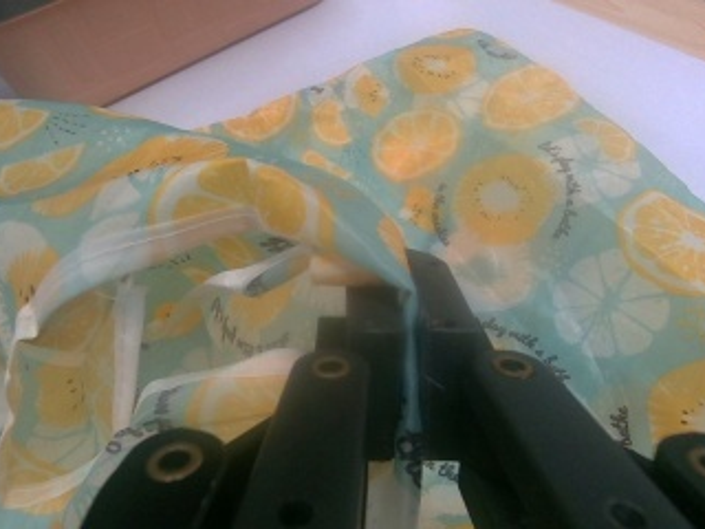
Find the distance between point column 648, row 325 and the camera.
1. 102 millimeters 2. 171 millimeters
2. 171 millimeters
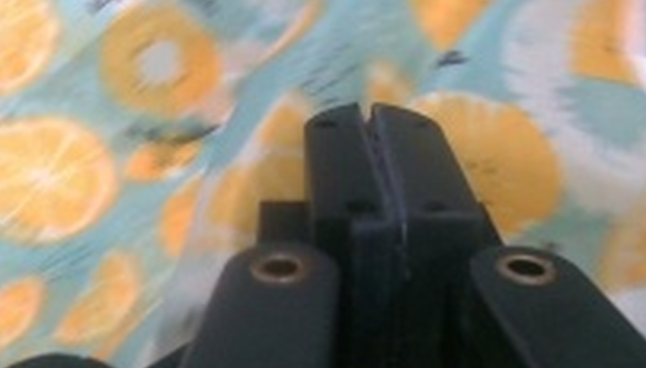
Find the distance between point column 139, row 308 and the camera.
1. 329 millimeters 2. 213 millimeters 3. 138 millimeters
2. 213 millimeters
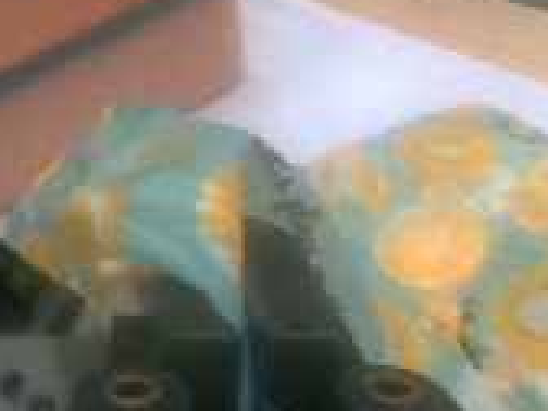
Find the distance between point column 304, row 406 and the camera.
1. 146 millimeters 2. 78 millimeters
2. 78 millimeters
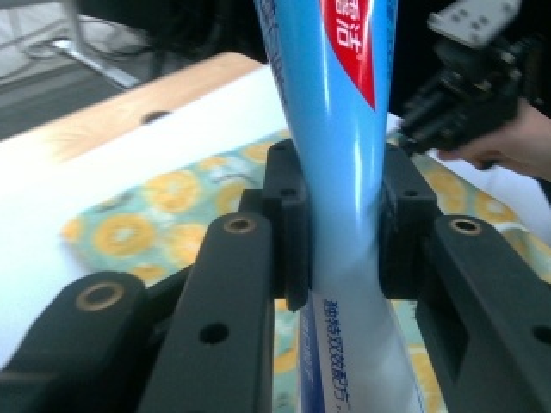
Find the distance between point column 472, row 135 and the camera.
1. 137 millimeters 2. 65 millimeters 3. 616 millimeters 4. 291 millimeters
4. 291 millimeters
